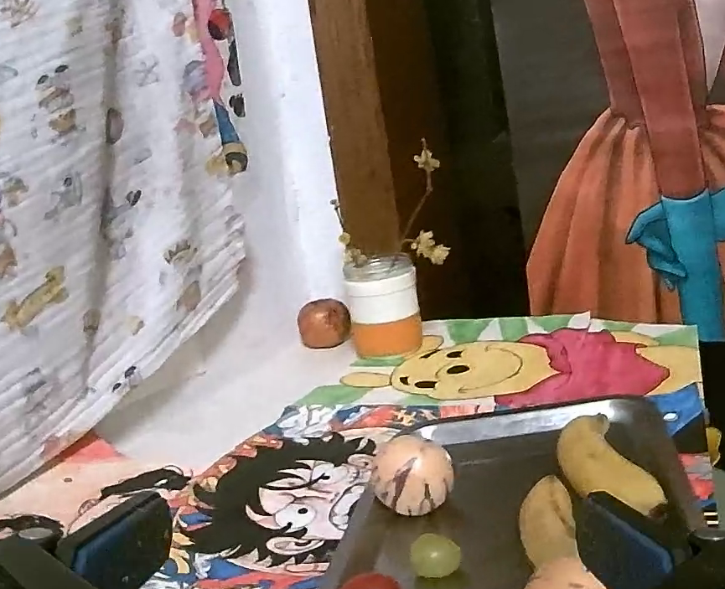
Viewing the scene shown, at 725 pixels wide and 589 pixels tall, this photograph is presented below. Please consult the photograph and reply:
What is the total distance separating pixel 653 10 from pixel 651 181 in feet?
0.818

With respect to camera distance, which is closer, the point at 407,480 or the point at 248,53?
the point at 407,480

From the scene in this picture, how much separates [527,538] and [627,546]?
0.736 feet

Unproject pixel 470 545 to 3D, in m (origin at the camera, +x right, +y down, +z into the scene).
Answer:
(0.062, 0.143, 0.336)

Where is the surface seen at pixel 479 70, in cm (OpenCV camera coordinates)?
(17.2, -33.8, 89.1)

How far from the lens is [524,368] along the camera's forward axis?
0.601 metres

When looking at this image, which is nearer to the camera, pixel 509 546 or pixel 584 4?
pixel 509 546

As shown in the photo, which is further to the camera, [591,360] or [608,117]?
[608,117]

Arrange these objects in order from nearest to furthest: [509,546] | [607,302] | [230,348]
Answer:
[509,546]
[230,348]
[607,302]

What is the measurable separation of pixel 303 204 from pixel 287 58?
20.0 centimetres

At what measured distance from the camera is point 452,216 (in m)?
0.935

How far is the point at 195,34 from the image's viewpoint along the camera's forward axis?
24.86 inches

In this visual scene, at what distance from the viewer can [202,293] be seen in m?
0.639

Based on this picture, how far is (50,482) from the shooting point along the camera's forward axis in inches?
18.73

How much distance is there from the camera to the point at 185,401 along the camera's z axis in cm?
64.0

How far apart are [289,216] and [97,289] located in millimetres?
339

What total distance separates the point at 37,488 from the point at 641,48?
2.933 ft

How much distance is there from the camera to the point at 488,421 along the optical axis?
468mm

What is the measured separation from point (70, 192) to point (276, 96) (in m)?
0.380

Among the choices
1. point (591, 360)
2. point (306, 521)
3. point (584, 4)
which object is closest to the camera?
point (306, 521)

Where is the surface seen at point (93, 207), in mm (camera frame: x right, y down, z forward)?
(-238, -80, 519)

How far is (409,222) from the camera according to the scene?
0.810 metres

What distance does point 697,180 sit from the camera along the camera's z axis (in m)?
0.783
